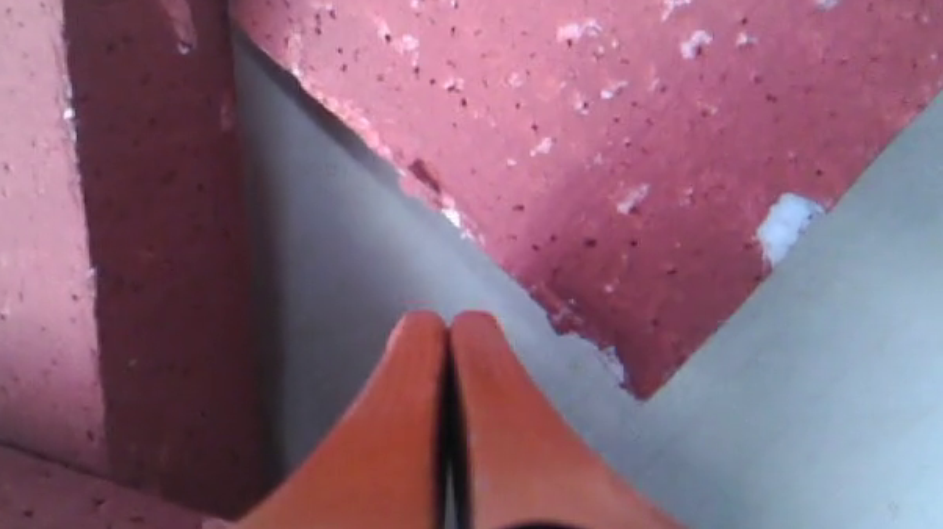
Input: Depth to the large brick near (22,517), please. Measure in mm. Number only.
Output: 121
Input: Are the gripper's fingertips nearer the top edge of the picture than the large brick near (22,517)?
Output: yes
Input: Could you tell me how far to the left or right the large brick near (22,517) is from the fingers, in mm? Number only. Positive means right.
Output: -66
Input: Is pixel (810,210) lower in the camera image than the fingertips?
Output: no
